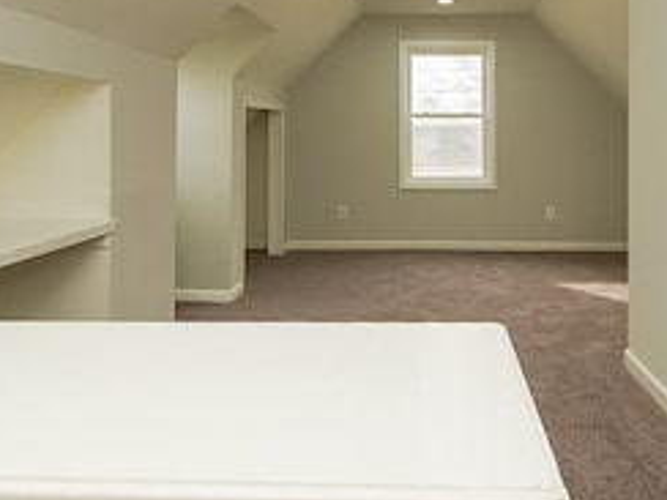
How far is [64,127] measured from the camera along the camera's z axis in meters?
2.88

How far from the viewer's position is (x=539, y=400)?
287cm

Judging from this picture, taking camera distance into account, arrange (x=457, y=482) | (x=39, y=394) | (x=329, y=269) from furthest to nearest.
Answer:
(x=329, y=269) → (x=39, y=394) → (x=457, y=482)

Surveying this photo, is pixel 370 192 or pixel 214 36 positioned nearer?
pixel 214 36

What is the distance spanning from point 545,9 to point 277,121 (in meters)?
2.71

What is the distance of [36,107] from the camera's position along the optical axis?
112 inches

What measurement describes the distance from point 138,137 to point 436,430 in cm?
285

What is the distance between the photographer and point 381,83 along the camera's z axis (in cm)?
643

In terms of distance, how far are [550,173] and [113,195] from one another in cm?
463

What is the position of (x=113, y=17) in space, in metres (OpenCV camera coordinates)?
(-0.86, -0.94, 2.64)

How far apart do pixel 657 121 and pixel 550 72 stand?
3.89m

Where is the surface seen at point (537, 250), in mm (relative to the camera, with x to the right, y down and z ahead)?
(2037, -45, 6467)

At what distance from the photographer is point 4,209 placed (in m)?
2.98

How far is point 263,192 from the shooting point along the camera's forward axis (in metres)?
6.66

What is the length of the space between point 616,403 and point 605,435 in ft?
1.11

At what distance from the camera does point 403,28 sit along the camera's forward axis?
6.29m

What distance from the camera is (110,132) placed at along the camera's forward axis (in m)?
2.87

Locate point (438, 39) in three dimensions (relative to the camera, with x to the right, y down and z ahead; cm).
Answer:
(107, -211, 627)

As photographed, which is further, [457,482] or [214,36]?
[214,36]

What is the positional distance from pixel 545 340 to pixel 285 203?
11.7 feet

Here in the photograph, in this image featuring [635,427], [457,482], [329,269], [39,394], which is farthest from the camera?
[329,269]

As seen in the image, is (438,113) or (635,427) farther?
(438,113)

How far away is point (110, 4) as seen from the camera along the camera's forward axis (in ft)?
8.25
